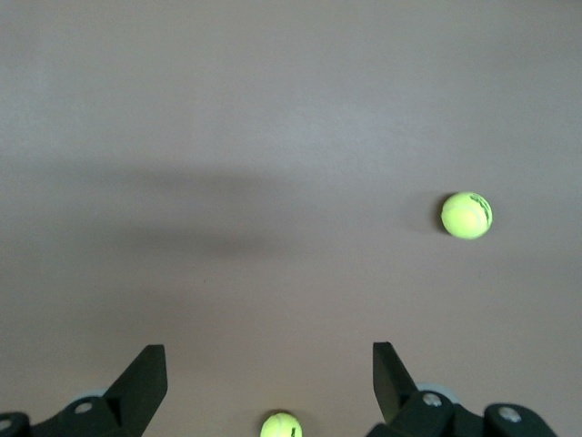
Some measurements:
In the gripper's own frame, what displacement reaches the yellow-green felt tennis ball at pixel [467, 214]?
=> 0.253 m right, 0.030 m up, 0.320 m forward
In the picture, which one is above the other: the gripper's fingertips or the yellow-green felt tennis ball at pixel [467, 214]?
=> the yellow-green felt tennis ball at pixel [467, 214]
